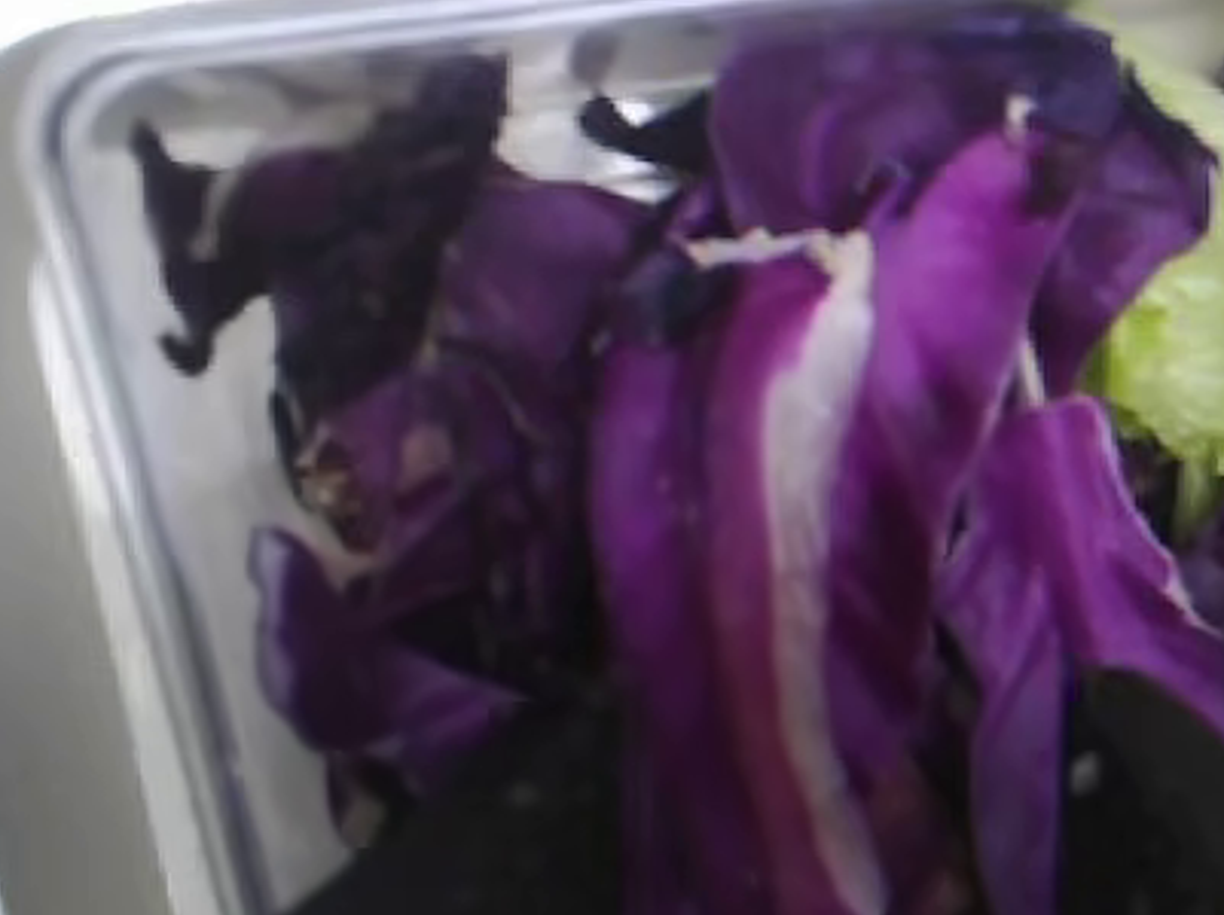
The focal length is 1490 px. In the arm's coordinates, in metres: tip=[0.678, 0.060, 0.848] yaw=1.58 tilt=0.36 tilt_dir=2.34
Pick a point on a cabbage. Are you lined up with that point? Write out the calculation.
Cabbage: pixel (831, 602)
Where the gripper would land: (807, 732)
Offset right in the picture ≈ 0.003 m
Offset up in the picture ≈ 0.011 m
Picture right, in the arm's axes = (cos(yaw), sin(yaw)) = (cos(1.58), sin(1.58)) = (-0.009, 1.000)
Picture up, in the arm's axes = (-sin(yaw), cos(yaw)) = (-1.000, -0.009)
Move = offset right × picture right + offset up × picture up = 0.003 × (-0.009, 1.000) + 0.011 × (-1.000, -0.009) = (-0.011, 0.003) m
New position = tip + move = (0.678, 0.060) + (-0.011, 0.003) = (0.667, 0.063) m
Length of the move = √((-0.011)² + 0.003²) = 0.011 m
Lined up (within 0.02 m)? 0.011 < 0.02, so yes
